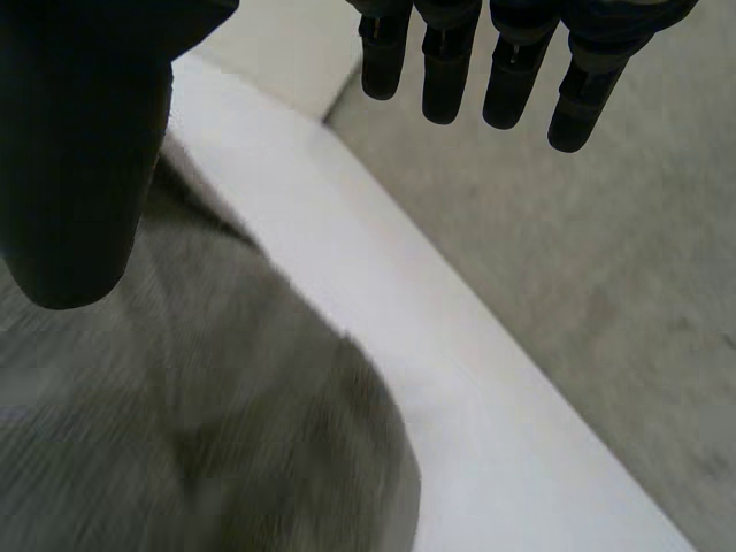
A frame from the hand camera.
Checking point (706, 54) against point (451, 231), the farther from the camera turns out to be point (451, 231).
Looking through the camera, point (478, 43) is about 67.6cm away.
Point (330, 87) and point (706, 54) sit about 56.5cm from each other.
